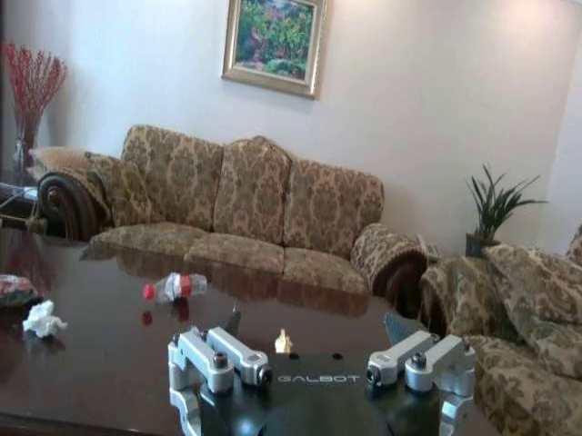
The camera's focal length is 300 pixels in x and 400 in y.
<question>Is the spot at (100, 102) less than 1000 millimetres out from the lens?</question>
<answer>no</answer>
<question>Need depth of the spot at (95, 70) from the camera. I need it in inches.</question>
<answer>97.8 inches</answer>
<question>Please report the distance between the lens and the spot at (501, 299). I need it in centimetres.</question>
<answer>139.5 centimetres</answer>
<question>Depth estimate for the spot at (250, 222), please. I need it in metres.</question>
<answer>2.266 metres</answer>
